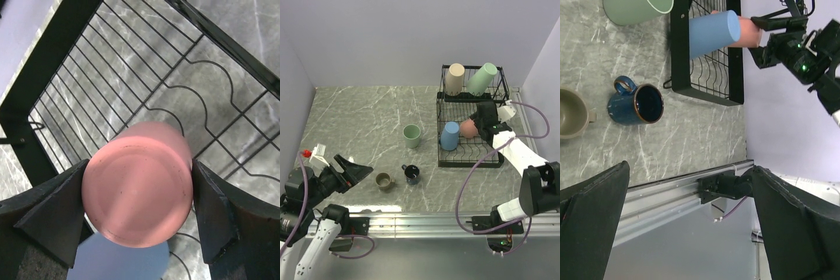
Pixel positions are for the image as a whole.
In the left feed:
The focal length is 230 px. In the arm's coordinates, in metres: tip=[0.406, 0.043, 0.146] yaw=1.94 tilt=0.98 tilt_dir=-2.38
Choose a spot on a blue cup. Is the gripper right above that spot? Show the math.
Blue cup: pixel (121, 260)
Spot straight below the gripper: (140, 167)
Offset right in the image ~ -0.042 m
Offset up in the image ~ -0.088 m
Image right, in the arm's axes = (cos(yaw), sin(yaw)) = (cos(1.94), sin(1.94)) = (-0.361, 0.933)
Image up, in the arm's axes = (-sin(yaw), cos(yaw)) = (-0.933, -0.361)
Move = offset right * image right + offset up * image up = -0.042 * (-0.361, 0.933) + (-0.088) * (-0.933, -0.361) = (0.097, -0.007) m
New position = tip + move = (0.406, 0.043) + (0.097, -0.007) = (0.503, 0.036) m
Length of the move = sqrt(0.097**2 + (-0.007)**2) = 0.097 m
Lined up (within 0.02 m)? 0.097 >= 0.02, so no
